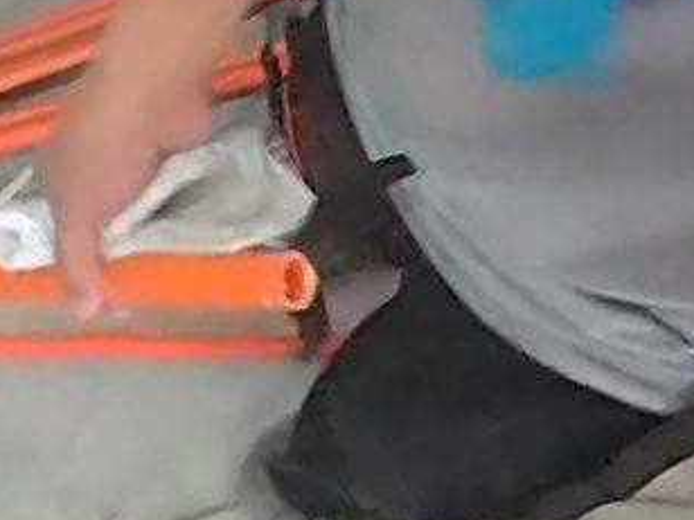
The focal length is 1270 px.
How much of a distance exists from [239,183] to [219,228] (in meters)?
0.046

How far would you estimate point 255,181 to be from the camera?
0.661 metres

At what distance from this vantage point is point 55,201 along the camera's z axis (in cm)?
60.5

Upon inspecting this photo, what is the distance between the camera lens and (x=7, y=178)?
151.3cm

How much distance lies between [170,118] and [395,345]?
425mm

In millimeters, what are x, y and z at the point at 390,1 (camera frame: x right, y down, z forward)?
(17, -101, 496)

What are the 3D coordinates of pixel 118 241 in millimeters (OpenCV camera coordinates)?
(-112, -9, 612)

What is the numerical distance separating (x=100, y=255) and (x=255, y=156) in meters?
0.103

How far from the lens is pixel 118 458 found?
136.7cm

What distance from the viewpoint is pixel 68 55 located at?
1493 mm

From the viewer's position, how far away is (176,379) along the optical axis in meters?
1.379

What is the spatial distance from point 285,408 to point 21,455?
0.982 ft

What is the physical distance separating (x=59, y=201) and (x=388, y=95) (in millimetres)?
168

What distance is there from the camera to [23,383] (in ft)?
4.522

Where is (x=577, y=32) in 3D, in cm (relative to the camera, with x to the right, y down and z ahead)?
(5.5, -5.5, 31.1)

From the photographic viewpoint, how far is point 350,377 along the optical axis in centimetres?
97.0

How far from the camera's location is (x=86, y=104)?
1.831ft
